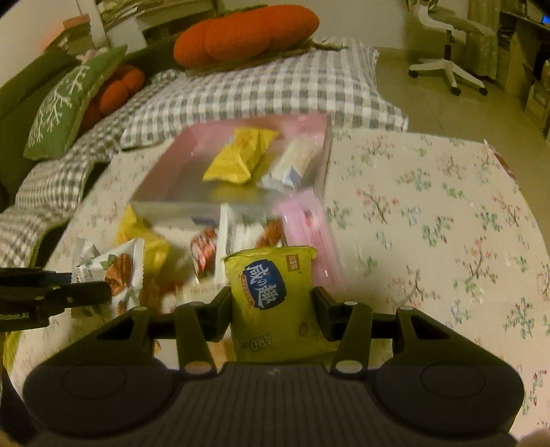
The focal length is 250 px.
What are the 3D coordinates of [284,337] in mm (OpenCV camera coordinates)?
(6, 51, 119)

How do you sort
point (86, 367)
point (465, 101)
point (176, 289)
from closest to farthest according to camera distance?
point (86, 367), point (176, 289), point (465, 101)

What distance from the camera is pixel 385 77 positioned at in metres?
1.327

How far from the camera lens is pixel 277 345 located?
118 millimetres

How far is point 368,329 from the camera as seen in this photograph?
0.074m

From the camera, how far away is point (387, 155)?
1.083ft

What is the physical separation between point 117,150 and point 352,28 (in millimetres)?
2051

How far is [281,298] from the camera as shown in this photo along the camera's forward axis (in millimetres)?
126

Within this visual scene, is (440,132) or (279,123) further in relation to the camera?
(440,132)

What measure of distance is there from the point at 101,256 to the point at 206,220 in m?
0.131

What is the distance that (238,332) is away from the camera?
0.121 m

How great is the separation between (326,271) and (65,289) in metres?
0.200

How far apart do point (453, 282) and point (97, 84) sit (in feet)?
2.840

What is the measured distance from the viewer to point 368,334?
0.071m

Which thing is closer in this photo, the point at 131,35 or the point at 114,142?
the point at 114,142

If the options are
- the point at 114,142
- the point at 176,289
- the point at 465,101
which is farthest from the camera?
the point at 465,101

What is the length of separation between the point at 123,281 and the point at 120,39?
61.09 inches

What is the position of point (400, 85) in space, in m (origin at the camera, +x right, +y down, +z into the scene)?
(0.785, -0.901, 1.224)

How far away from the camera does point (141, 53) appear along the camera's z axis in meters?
0.660

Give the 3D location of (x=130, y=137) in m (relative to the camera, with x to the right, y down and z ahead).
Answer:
(-0.320, -0.216, 0.484)

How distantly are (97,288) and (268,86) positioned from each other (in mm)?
420

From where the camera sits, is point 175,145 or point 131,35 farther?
point 131,35

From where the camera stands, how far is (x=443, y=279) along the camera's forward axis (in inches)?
8.17
